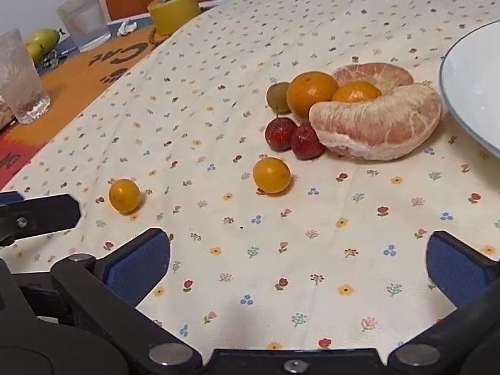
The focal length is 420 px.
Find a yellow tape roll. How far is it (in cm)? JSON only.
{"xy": [172, 10], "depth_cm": 61.4}
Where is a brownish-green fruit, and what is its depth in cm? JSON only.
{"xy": [277, 93], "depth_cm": 34.7}
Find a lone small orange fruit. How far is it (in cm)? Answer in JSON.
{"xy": [124, 195], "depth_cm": 29.5}
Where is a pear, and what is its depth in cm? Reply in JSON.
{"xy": [41, 37], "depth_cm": 78.6}
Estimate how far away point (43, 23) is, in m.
1.171
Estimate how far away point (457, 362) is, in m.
0.055
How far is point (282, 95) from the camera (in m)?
0.346
